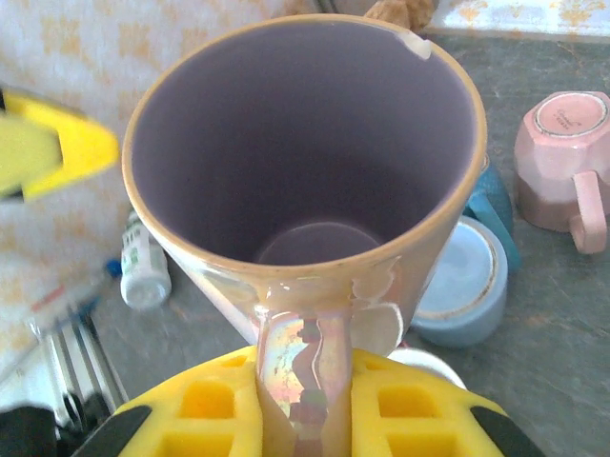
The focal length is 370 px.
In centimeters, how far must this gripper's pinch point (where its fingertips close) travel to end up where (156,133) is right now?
7.3

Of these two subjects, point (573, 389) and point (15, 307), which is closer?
point (573, 389)

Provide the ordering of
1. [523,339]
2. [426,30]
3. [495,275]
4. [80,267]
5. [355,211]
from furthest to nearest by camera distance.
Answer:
[80,267]
[426,30]
[523,339]
[495,275]
[355,211]

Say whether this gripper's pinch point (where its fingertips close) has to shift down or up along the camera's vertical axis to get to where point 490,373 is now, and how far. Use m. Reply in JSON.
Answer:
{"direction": "down", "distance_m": 0.093}

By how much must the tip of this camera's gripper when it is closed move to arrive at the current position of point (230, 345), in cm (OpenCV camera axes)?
(-9.7, 11.2, 36.3)

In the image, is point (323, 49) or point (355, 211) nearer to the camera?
point (323, 49)

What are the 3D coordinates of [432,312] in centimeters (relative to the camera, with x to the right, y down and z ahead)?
(9.4, 6.7, 28.3)

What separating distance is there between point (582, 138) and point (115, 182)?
63.7cm

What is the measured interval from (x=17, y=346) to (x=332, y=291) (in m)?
0.783

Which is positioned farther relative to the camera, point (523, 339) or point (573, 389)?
point (523, 339)

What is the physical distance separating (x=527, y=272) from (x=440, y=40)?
40.5 centimetres

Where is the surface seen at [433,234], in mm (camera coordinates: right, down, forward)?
(24, 2, 72)

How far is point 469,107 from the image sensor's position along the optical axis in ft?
0.282

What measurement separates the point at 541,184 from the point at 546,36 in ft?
0.986

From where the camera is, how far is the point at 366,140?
0.134 meters

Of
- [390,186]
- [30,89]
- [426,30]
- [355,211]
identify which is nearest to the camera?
[390,186]

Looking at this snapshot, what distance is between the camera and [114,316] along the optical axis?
1.927 feet

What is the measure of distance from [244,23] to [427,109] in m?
0.650

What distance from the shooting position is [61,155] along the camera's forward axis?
149mm

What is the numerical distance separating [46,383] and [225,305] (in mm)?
671

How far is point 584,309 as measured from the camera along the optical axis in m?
0.311

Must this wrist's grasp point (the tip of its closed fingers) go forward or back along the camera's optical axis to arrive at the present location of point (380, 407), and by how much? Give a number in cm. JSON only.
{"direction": "back", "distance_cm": 2.8}

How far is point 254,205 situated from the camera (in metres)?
0.153

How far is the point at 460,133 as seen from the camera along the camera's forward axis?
9.1cm

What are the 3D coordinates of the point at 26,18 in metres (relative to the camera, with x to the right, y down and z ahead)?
(-0.361, -0.264, 0.473)

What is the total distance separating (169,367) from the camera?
48.3cm

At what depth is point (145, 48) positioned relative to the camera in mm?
571
